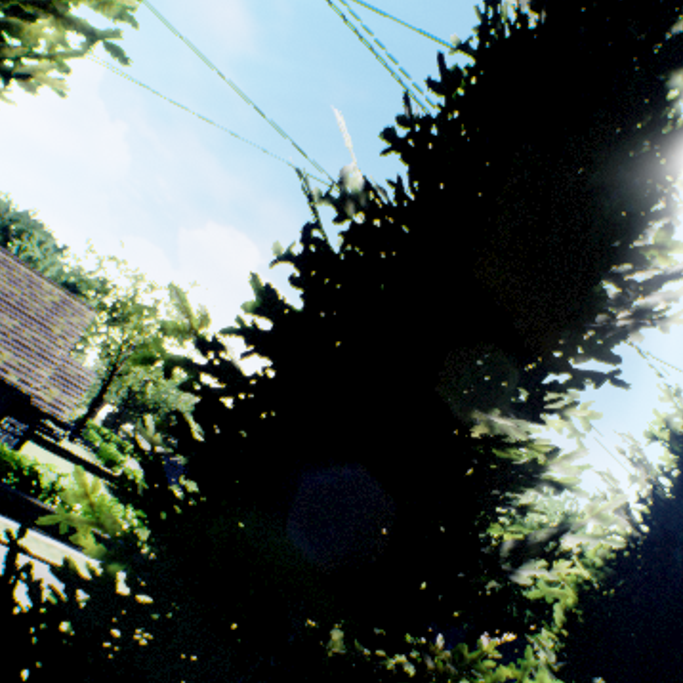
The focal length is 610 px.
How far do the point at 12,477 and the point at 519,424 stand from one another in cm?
1994

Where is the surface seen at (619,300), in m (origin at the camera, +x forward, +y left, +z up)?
(5.66, -2.67, 0.38)

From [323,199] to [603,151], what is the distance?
2697mm

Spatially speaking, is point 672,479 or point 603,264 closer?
point 603,264

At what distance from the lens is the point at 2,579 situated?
4055 millimetres

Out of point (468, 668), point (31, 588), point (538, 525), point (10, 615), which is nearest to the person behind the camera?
point (10, 615)

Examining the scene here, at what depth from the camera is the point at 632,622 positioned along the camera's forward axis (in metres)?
6.39

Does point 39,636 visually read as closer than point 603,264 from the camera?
Yes

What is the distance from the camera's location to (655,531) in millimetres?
7925

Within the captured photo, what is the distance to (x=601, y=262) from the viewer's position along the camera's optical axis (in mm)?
5227

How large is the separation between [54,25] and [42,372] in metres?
21.2

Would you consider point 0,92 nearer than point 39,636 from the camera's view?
No

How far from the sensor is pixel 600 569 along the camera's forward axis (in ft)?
27.2

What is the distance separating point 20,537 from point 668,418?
8.54 meters

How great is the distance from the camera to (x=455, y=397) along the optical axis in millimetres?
3986

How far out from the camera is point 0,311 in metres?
24.7

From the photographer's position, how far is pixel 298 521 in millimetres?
4210

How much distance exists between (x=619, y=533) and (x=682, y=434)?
1.96 meters

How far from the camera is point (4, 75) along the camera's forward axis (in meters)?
4.88

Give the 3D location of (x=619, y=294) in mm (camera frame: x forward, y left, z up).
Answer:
(5887, -2774, 448)

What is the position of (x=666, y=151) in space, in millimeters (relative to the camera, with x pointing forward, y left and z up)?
(6121, -3292, 1870)

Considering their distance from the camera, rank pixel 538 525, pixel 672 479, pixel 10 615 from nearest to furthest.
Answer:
pixel 10 615
pixel 672 479
pixel 538 525

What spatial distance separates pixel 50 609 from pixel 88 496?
1.86 metres
